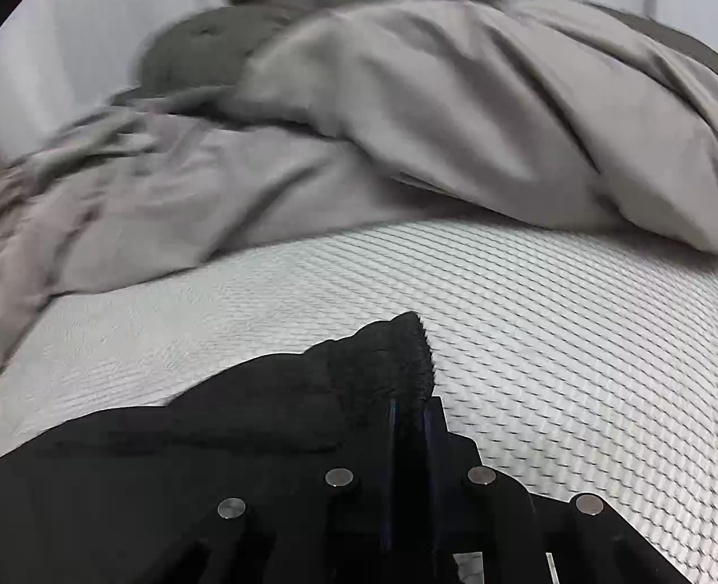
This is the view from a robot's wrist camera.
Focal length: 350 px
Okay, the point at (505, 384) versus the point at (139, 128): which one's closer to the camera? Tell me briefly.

The nearer one is the point at (505, 384).

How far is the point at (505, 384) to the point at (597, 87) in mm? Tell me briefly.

I'd say 216 millimetres.

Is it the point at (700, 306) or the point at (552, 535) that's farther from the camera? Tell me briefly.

My answer is the point at (700, 306).

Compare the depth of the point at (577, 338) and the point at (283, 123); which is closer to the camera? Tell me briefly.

It looks like the point at (577, 338) is nearer.

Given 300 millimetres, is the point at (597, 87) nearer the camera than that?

Yes.

